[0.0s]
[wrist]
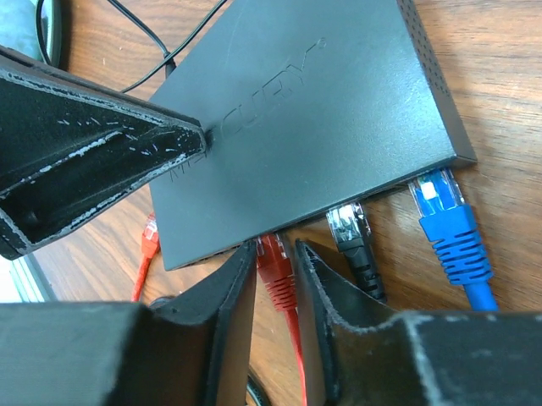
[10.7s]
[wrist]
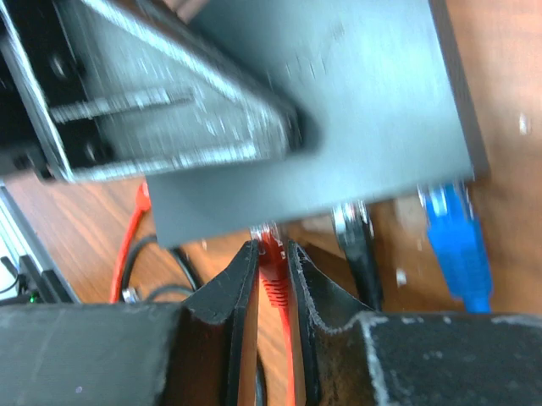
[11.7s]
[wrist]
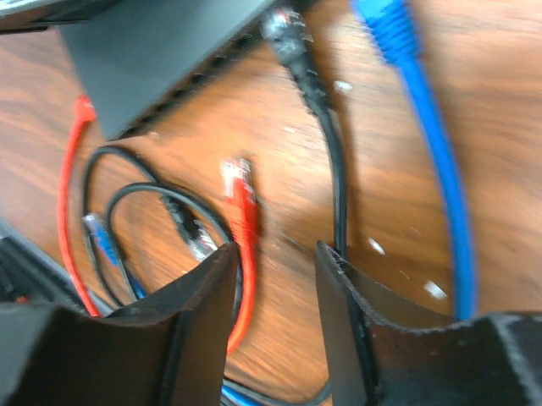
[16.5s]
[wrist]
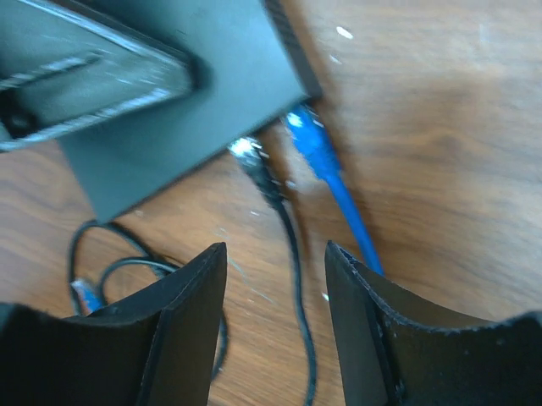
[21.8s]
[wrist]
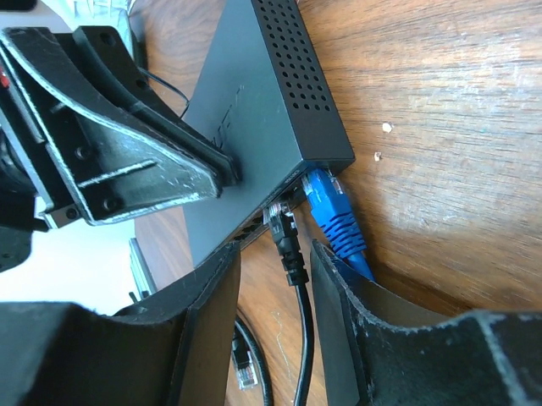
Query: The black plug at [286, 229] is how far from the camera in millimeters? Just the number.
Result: 148
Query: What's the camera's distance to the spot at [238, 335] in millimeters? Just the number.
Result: 230
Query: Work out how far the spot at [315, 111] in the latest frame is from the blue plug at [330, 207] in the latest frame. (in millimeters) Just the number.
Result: 38
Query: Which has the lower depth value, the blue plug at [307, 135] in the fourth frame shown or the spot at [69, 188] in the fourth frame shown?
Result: blue plug at [307, 135] in the fourth frame shown
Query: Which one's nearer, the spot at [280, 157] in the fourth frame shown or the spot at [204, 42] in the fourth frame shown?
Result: spot at [204, 42] in the fourth frame shown
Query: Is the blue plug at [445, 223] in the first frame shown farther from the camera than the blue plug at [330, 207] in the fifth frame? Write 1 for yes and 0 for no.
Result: 0
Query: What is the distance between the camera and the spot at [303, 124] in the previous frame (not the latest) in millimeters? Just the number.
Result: 144
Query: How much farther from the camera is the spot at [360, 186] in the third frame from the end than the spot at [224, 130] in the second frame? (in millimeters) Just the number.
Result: 24
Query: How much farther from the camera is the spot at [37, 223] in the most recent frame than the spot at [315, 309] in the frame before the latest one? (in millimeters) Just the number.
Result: 61
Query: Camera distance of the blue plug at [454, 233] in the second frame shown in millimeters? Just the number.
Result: 95
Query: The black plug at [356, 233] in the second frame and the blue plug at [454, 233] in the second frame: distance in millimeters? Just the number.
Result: 31
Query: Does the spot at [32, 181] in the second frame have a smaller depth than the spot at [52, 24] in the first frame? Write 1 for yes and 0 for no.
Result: 0
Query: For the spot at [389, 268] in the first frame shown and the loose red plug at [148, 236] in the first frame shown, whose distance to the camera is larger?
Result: loose red plug at [148, 236] in the first frame shown
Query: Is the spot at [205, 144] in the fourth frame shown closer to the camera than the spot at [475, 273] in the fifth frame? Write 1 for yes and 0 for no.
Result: 0
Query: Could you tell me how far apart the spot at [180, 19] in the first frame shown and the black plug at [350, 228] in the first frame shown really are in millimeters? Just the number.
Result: 186
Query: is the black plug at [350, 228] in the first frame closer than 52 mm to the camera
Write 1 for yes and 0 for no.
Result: 0
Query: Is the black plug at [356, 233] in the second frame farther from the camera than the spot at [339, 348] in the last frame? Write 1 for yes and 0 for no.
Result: 1
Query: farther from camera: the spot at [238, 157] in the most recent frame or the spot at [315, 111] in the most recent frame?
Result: spot at [238, 157] in the most recent frame
